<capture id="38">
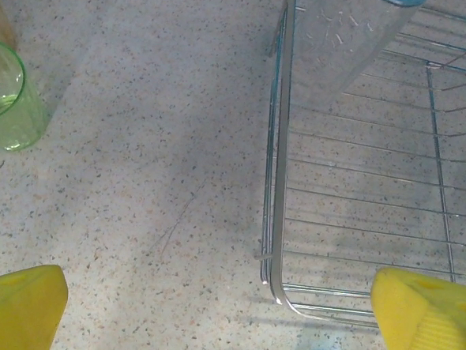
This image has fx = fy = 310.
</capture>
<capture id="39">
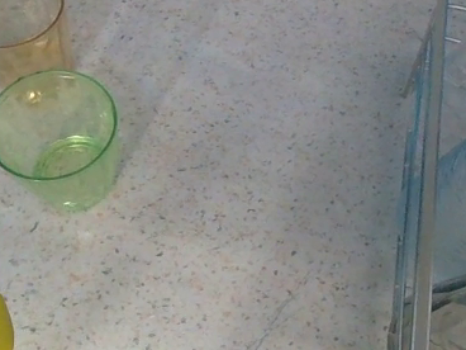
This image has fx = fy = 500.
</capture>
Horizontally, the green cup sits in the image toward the left.
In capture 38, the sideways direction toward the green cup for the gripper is left.
